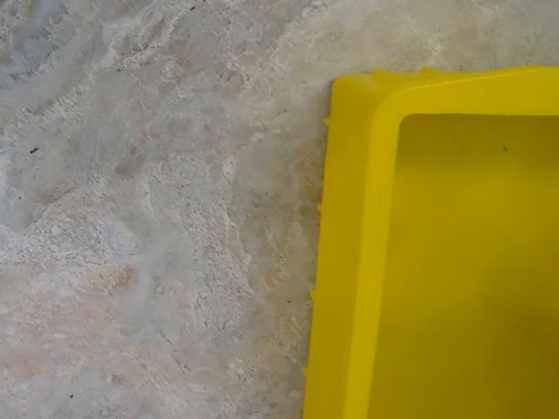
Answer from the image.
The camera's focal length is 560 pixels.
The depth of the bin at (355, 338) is 25.3cm.
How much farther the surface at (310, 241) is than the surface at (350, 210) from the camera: 6.1cm.
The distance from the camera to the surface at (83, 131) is 26.3cm.
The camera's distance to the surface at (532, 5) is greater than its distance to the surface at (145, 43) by 4.3cm.
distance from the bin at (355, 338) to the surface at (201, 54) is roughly 13.5cm
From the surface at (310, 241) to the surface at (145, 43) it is 13.2cm.
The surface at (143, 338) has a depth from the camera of 31.7cm.
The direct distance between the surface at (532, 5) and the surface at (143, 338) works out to 25.0cm.
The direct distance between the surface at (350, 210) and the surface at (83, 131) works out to 12.8cm.
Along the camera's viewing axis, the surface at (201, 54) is 26.4cm out.
